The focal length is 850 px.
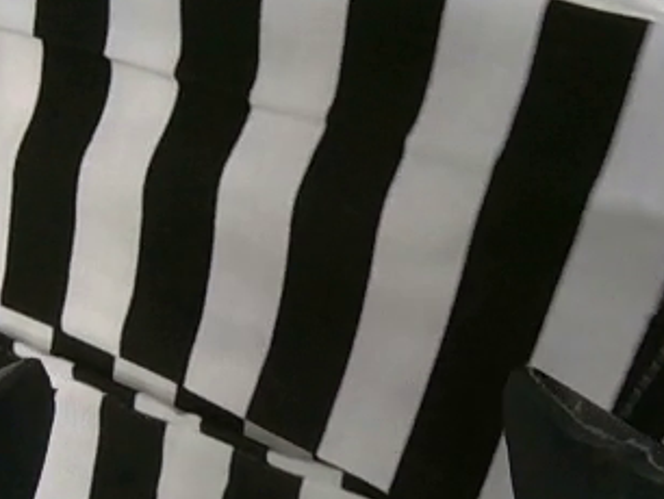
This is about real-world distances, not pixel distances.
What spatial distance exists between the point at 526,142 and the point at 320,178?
0.046 m

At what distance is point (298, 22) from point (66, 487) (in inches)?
5.56

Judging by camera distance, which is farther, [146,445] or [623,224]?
[146,445]

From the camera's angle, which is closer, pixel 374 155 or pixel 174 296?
pixel 374 155

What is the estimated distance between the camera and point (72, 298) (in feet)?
0.729

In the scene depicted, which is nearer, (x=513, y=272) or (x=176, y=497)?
(x=513, y=272)

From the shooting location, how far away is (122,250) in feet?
0.705

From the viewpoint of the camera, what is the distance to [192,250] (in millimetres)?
208

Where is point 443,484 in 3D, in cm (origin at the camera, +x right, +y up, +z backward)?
(2.6, -5.5, -19.7)

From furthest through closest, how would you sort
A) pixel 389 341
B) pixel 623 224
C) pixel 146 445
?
pixel 146 445, pixel 389 341, pixel 623 224

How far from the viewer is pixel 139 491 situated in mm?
225

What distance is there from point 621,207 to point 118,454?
0.142m

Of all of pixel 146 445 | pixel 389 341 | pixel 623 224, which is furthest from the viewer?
pixel 146 445

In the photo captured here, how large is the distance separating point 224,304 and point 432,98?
0.231ft

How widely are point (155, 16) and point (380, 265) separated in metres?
0.079

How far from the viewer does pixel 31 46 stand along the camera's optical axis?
21.3 cm

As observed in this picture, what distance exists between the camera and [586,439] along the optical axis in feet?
0.350

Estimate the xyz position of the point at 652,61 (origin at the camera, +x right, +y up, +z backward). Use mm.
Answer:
(62, 36, -169)

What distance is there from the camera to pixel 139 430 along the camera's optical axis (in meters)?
0.222

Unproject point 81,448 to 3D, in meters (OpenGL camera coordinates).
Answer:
(-0.069, -0.055, -0.229)

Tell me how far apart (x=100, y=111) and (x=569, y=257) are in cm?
11.7

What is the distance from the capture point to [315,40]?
0.622ft

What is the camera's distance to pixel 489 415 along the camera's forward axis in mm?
191
